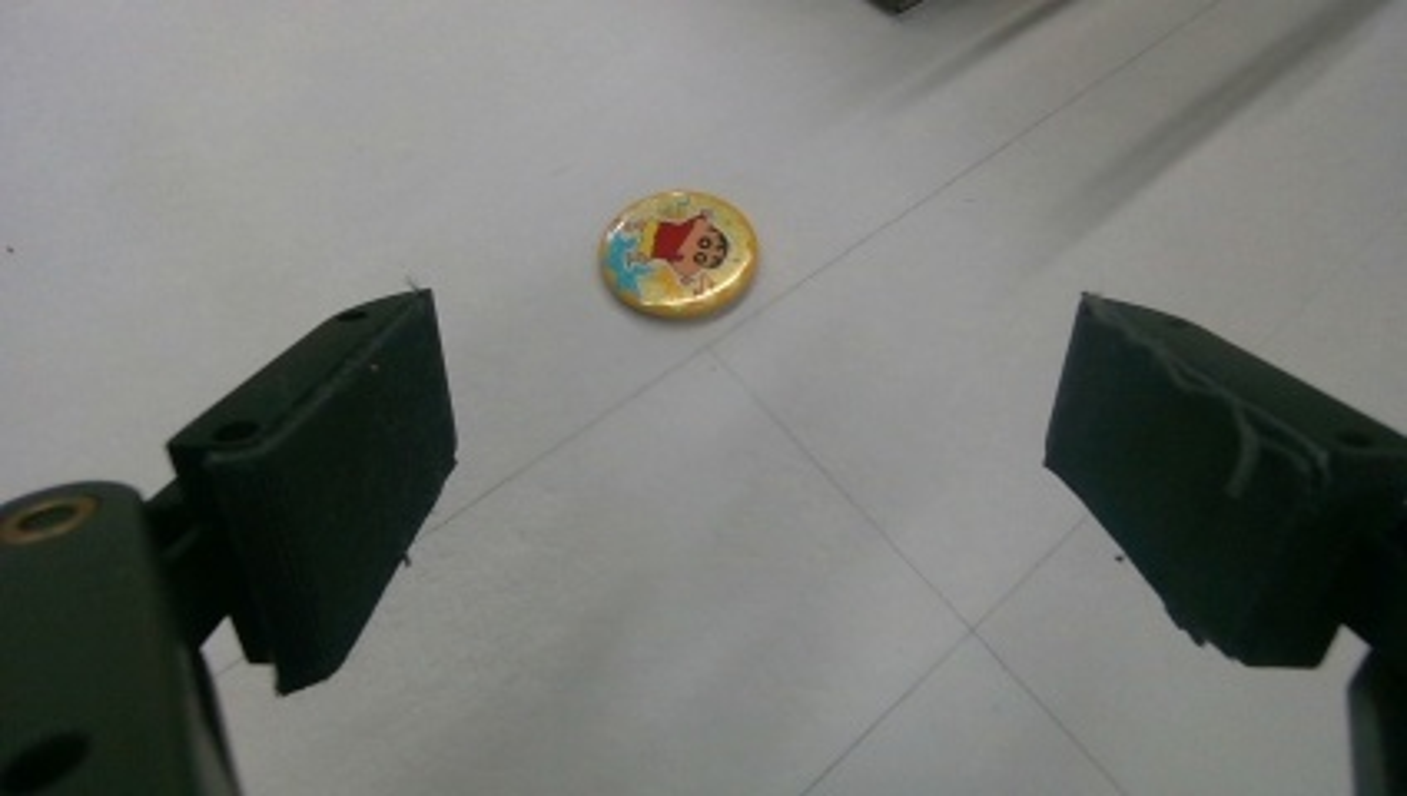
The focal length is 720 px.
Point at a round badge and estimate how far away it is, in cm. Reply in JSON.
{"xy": [681, 240], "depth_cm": 19.8}
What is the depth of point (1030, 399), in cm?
18.3
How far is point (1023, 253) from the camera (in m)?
0.205
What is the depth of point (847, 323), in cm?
19.3
